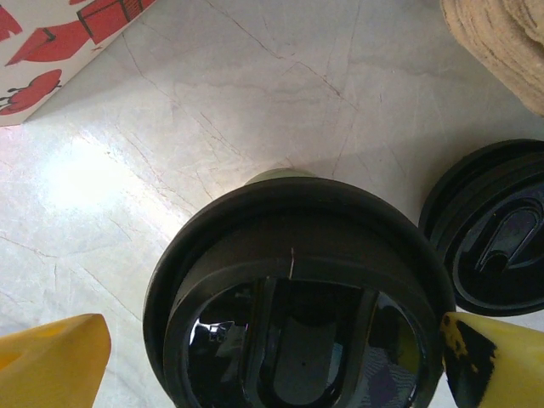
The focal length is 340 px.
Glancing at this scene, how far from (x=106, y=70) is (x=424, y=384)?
19.8 centimetres

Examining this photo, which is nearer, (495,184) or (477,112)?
(495,184)

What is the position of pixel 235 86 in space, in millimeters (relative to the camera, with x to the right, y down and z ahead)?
(-17, -64, 180)

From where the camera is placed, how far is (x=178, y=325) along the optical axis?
8.2cm

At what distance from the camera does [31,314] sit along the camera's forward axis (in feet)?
0.724

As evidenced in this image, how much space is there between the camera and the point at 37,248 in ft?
0.681

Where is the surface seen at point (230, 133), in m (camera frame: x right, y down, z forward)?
(-0.021, -0.040, 0.187)

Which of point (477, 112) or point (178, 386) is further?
point (477, 112)

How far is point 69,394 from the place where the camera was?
0.250 ft

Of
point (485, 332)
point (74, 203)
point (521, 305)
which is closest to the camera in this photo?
point (485, 332)

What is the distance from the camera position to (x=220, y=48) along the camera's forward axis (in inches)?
6.87

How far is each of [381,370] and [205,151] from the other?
142 millimetres

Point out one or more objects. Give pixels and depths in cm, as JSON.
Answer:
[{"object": "loose black lid", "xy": [497, 229], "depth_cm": 17.0}]

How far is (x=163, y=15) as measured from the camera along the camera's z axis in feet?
0.559

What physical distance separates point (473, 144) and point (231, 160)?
5.40 inches

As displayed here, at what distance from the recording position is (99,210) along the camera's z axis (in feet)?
0.656

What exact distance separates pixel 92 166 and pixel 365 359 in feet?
0.582

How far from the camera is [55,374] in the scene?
72mm
